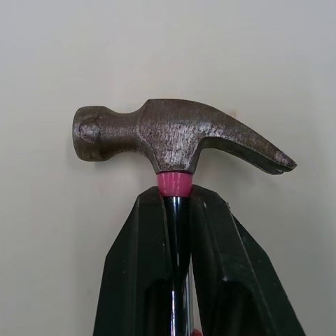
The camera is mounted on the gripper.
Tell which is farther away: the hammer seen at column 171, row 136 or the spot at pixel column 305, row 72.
The spot at pixel column 305, row 72.

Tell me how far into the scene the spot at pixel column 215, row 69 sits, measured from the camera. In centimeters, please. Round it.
12 centimeters.

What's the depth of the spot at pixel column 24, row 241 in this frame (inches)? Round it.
4 inches.

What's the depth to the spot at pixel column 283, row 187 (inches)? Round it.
4 inches.

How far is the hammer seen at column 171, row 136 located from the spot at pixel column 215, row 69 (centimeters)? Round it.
5 centimeters.

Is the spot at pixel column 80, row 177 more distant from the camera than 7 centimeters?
Yes.

